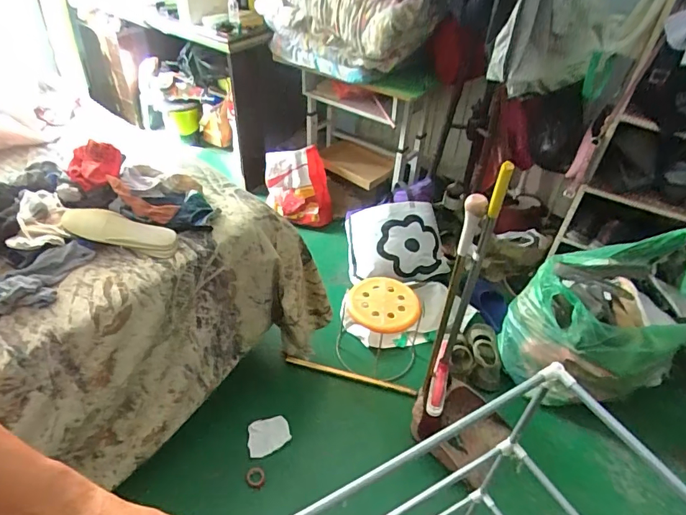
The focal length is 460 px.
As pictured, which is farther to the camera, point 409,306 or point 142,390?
point 409,306

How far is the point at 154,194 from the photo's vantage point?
3.544 ft

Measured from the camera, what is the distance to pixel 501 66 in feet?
4.383

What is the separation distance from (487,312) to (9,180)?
5.152 ft

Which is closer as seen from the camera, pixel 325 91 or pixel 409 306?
pixel 409 306

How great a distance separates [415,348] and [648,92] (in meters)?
1.059

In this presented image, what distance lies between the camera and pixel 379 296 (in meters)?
1.577

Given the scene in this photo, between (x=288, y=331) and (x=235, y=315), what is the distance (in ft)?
0.611

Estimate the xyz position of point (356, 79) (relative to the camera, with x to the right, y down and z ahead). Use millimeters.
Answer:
(52, -715, 1853)

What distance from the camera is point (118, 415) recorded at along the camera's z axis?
1.043 m

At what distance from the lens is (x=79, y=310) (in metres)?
0.865

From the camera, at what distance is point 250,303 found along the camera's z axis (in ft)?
4.084

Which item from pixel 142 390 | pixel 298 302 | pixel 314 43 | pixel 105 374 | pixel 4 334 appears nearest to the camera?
pixel 4 334

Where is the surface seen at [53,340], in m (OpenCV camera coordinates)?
(-0.543, 0.156, 0.816)

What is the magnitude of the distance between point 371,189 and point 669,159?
1.114 m

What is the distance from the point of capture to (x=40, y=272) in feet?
2.936

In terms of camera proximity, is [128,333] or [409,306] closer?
[128,333]

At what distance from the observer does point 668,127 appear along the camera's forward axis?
1419 mm

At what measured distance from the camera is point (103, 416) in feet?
3.145

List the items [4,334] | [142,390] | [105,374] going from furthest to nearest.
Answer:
[142,390], [105,374], [4,334]

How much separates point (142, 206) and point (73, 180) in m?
0.162

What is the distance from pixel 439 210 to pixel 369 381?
0.819 meters

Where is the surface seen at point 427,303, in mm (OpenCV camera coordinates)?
(308, 173, 1728)
